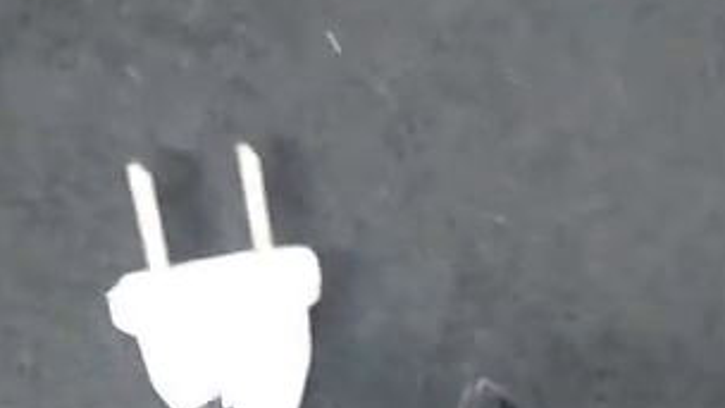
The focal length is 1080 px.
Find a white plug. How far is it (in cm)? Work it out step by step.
Location: (220, 323)
Edges: (156, 387), (318, 295)
Apparent size = sqrt((318 - 156)^2 + (387 - 295)^2) = 186 px
Real size: about 2.3 cm
Distance = focal length * real size / apparent size = 1080 * 2.3 / 186 = 13.4 cm
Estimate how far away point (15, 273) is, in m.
0.136
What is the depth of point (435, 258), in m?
0.139
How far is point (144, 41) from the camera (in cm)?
13.0
